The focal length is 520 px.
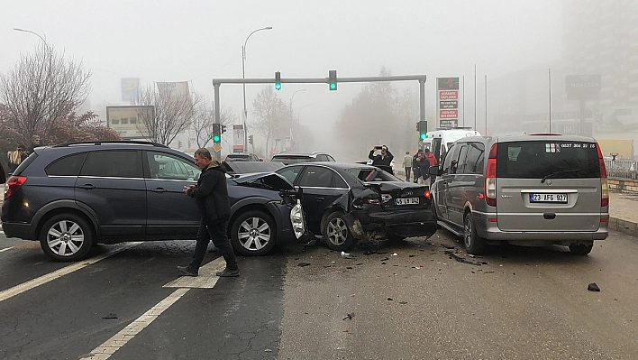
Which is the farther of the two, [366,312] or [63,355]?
[366,312]

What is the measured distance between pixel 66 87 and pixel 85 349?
20.2 meters

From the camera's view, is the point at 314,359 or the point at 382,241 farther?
the point at 382,241

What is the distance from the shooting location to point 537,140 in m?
7.54

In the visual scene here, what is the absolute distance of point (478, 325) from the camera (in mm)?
4891

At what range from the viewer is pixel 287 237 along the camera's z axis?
8.09 m

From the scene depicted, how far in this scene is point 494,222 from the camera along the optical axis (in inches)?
292

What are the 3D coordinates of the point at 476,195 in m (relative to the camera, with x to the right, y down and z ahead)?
(2.37, 0.23, 7.89)

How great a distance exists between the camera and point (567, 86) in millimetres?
51344

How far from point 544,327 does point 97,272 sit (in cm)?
558

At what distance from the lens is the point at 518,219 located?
7.38m

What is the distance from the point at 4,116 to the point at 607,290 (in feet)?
101

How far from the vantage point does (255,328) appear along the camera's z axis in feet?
15.8

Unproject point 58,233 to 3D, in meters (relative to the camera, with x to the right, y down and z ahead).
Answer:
(-3.83, 0.78, 7.67)

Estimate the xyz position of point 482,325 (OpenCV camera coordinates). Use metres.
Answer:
(1.53, 1.36, 4.89)

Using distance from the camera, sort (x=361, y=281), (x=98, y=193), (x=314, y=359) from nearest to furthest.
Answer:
(x=314, y=359)
(x=361, y=281)
(x=98, y=193)

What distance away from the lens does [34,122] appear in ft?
64.9

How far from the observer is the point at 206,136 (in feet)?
175

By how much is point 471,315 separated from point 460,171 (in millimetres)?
4161

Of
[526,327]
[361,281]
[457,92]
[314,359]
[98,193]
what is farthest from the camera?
[457,92]

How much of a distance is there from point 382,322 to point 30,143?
19.3 meters

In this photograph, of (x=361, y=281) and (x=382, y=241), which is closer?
(x=361, y=281)

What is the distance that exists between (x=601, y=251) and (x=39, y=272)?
862 cm
